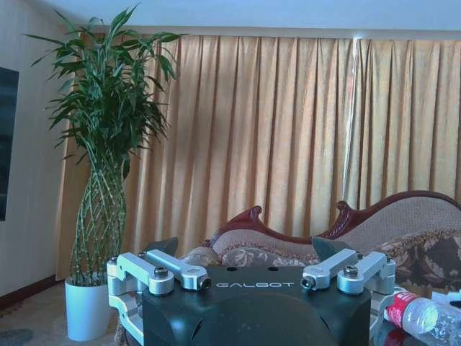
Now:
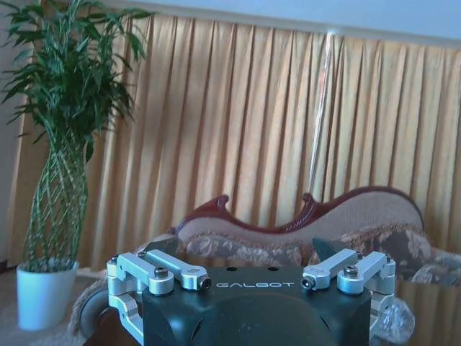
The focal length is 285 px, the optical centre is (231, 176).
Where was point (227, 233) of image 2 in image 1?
[261, 244]
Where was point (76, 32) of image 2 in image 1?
[112, 59]
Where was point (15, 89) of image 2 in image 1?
[60, 115]
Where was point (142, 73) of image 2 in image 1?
[172, 92]
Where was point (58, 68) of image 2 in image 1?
[97, 94]
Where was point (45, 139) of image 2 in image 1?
[86, 159]
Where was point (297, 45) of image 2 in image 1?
[322, 52]
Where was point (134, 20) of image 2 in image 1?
[163, 43]
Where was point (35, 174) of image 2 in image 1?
[78, 193]
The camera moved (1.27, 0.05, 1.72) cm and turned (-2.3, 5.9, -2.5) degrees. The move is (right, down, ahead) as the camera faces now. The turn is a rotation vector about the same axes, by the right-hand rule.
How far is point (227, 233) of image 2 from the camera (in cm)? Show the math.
Same point in image 1: (261, 244)
Lens distortion: small
With the camera's turn undone = (261, 244) rotated by (2.3, -5.9, 2.5) degrees = (229, 232)
Parallax in x = 229 − 227 = 2 px, too small to triangulate
Depth by eye ≈ 173.7 cm
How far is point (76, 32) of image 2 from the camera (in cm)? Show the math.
Same point in image 1: (112, 59)
Lens distortion: small
With the camera's turn undone = (112, 59) rotated by (2.3, -5.9, 2.5) degrees = (79, 33)
Parallax in x = 79 − 76 = 3 px, too small to triangulate
Depth by eye ≈ 183.7 cm
